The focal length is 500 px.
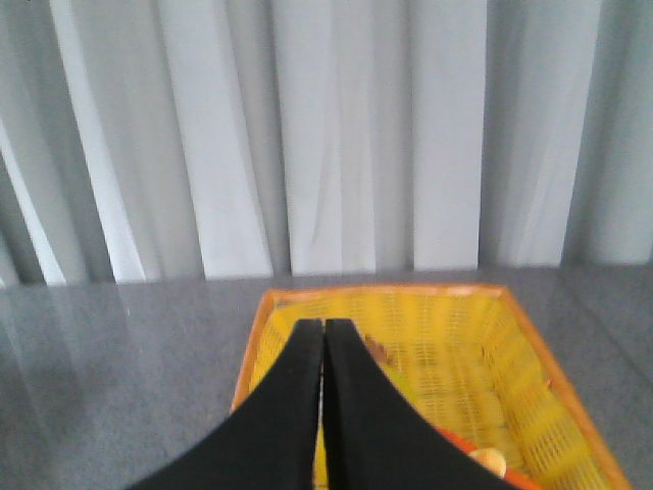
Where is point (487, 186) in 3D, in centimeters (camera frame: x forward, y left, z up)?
(71.5, -23.3, 6.7)

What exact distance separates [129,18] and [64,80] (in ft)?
0.371

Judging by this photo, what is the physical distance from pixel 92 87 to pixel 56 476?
1.479 ft

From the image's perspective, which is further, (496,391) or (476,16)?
(476,16)

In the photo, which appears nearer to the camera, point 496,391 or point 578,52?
point 496,391

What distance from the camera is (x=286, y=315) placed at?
583 millimetres

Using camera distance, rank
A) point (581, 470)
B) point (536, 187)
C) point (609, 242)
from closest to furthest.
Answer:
point (581, 470) → point (536, 187) → point (609, 242)

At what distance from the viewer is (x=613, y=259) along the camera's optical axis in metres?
0.749

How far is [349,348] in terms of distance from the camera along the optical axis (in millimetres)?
96

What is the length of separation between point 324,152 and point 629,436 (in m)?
0.447

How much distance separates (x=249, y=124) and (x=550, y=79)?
38.0 cm

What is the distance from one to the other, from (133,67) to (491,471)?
675 mm

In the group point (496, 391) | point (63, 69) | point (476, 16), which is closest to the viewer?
point (496, 391)

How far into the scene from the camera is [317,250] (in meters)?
0.732

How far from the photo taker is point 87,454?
481 millimetres

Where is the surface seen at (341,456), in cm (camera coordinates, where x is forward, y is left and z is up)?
(7.0, -0.3, -3.1)

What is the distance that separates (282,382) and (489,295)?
54.2cm

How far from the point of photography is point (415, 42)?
60.5cm

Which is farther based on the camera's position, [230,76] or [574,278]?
[574,278]

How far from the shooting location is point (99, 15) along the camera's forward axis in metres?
0.612

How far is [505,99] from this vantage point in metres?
0.652

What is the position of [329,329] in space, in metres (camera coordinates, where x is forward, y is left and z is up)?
(0.105, -0.001, -0.020)

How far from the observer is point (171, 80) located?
63.0 cm
